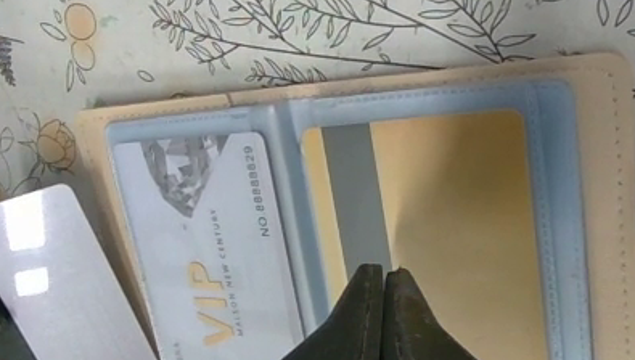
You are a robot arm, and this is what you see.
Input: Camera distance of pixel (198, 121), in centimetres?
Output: Approx. 19 centimetres.
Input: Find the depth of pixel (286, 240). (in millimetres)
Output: Approx. 183 millimetres.
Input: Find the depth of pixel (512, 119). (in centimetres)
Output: Approx. 15 centimetres.
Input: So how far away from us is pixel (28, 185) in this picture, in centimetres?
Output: Approx. 25 centimetres.
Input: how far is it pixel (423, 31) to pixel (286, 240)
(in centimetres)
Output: Approx. 6 centimetres.
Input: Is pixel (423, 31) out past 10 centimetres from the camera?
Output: Yes.
